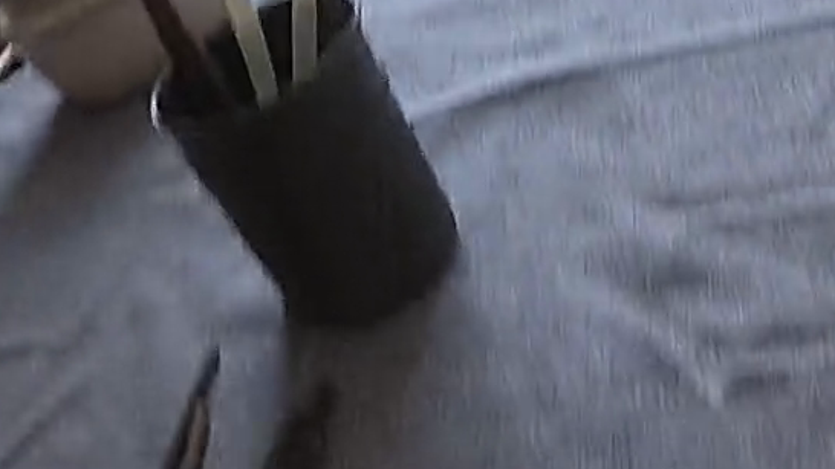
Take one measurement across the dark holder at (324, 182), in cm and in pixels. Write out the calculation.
True span ≈ 7.0 cm
Opposite edges: (232, 224), (402, 111)
Span in the image = √((402 - 232)² + (224 - 111)²) = 204 px
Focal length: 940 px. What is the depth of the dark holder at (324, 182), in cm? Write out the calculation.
Depth = focal length · true span / span in the image = 940 · 7.0 / 204 = 32.3 cm
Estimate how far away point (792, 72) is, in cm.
35.9
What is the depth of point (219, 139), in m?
0.288
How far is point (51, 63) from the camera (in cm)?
54.6
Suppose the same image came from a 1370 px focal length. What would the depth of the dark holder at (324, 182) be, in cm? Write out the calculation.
Depth = focal length · true span / span in the image = 1370 · 7.0 / 204 = 47.0 cm
